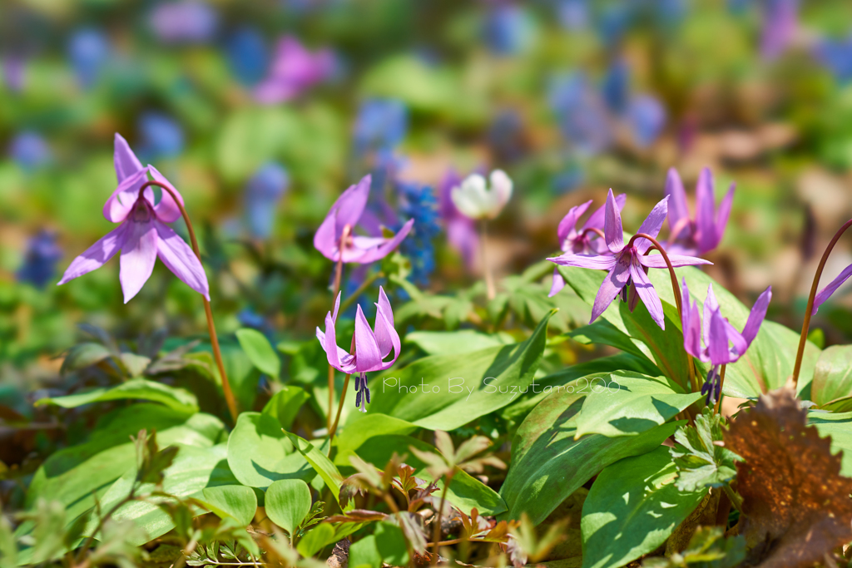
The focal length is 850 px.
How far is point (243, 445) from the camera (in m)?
0.326
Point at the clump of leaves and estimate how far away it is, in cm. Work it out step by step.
Pixel: (703, 455)
Edge pixels: (703, 488), (705, 407)
Size in pixels = sqrt((705 - 703)^2 + (488 - 407)^2) = 81 px
Real size: about 2.7 cm
Distance from the camera = focal length * real size / size in pixels = 850 * 2.7 / 81 = 28.3 cm
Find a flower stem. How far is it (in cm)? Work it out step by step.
Pixel: (207, 305)
Edge pixels: (165, 184), (236, 422)
Size in pixels = sqrt((236 - 165)^2 + (422 - 184)^2) = 248 px
Real size: about 10.6 cm
Distance from the camera = focal length * real size / size in pixels = 850 * 10.6 / 248 = 36.3 cm
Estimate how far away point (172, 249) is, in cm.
31.1
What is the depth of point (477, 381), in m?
0.348
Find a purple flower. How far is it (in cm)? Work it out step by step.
Pixel: (141, 231)
Edge pixels: (116, 134), (147, 279)
Size in pixels = sqrt((147 - 116)^2 + (279 - 134)^2) = 148 px
Real size: about 5.4 cm
Distance from the camera = focal length * real size / size in pixels = 850 * 5.4 / 148 = 31.0 cm
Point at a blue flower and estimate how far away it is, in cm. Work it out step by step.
Pixel: (422, 229)
Edge pixels: (416, 183), (423, 284)
Size in pixels = sqrt((423 - 416)^2 + (284 - 183)^2) = 101 px
Real size: about 5.0 cm
Distance from the camera = focal length * real size / size in pixels = 850 * 5.0 / 101 = 42.1 cm
